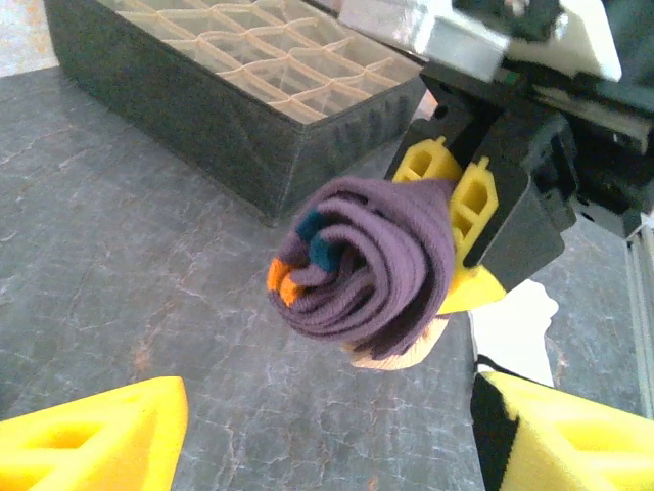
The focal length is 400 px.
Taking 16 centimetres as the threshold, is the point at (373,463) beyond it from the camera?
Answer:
Yes
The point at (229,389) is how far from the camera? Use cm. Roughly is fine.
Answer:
27 centimetres
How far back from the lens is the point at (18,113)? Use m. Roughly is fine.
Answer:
0.39 metres
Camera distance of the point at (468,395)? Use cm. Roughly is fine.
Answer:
32 centimetres
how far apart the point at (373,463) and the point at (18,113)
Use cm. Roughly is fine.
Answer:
45 centimetres
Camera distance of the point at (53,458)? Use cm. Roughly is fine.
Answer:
6 centimetres
